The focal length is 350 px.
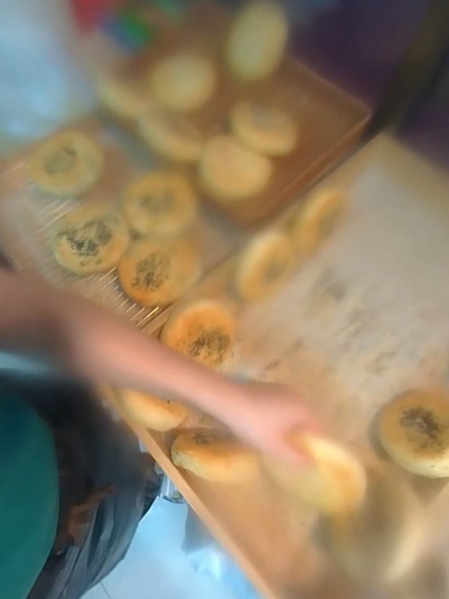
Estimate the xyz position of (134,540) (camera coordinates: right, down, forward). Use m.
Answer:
(-0.301, 0.806, 1.155)

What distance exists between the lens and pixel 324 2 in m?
0.85

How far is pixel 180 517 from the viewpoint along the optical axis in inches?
45.36

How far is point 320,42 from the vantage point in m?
1.01

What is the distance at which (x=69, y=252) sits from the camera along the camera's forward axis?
517 mm

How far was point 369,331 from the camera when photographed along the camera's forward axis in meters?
0.54

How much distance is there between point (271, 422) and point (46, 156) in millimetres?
557

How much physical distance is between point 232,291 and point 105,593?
1.20 m

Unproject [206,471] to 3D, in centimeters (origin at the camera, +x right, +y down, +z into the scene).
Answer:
(-2.0, 19.0, 38.2)

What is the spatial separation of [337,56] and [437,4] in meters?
0.72

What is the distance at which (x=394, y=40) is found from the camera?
3.291ft

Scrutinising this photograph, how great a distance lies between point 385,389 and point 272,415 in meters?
0.26

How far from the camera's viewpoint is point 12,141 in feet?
2.05

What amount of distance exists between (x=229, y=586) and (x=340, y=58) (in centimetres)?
171.8

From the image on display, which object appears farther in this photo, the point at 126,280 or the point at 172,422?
the point at 126,280

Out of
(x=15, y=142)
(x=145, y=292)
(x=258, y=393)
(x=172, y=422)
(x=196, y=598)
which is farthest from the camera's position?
(x=196, y=598)

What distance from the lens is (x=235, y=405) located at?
0.34 metres

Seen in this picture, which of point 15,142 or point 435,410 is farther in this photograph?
point 15,142

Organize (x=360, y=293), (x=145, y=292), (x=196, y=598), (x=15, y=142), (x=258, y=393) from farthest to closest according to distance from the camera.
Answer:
(x=196, y=598), (x=15, y=142), (x=360, y=293), (x=145, y=292), (x=258, y=393)

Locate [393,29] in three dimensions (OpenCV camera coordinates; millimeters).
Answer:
(512, -817, 1045)

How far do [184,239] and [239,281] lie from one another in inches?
4.04

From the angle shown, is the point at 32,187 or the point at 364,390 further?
the point at 32,187

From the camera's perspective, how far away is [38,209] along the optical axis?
601 millimetres
